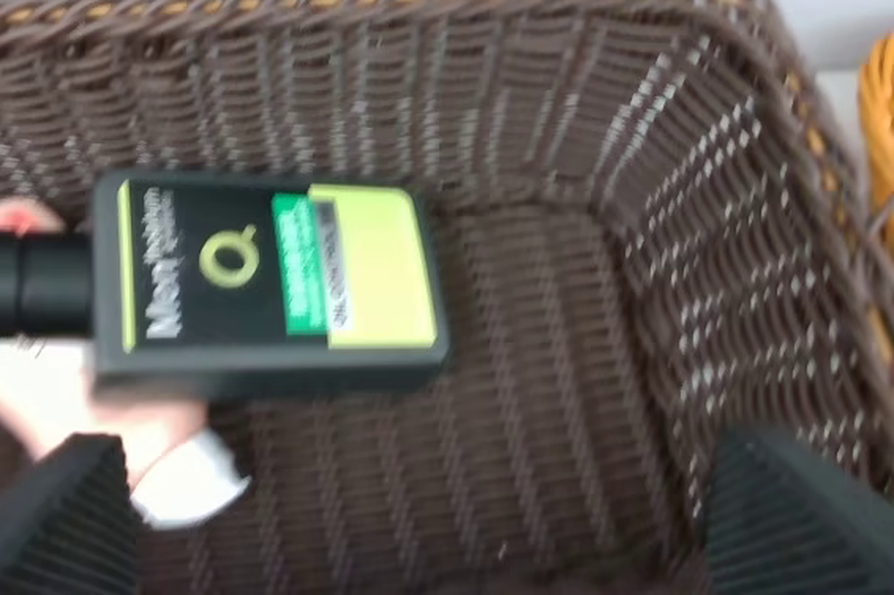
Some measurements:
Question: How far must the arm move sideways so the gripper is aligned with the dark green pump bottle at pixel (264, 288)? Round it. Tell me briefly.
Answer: Roughly 0.04 m left.

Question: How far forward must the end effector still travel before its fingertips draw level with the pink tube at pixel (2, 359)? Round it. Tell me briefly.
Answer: Still 0.14 m.

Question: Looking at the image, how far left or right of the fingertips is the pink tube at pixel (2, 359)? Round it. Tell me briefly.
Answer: Just about 0.12 m left.

